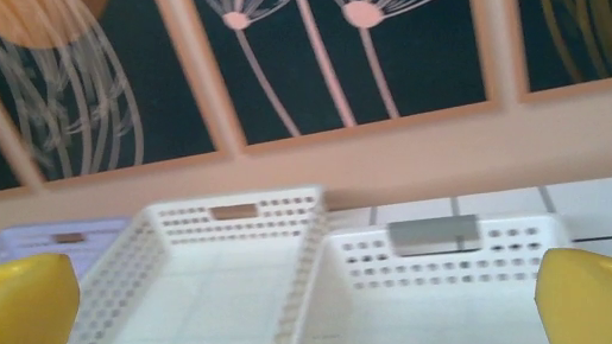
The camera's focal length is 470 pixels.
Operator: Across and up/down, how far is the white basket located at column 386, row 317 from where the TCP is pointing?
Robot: It needs 8.2 centimetres right and 30.2 centimetres down.
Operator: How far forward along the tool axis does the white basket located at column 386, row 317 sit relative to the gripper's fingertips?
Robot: 23.4 centimetres more.
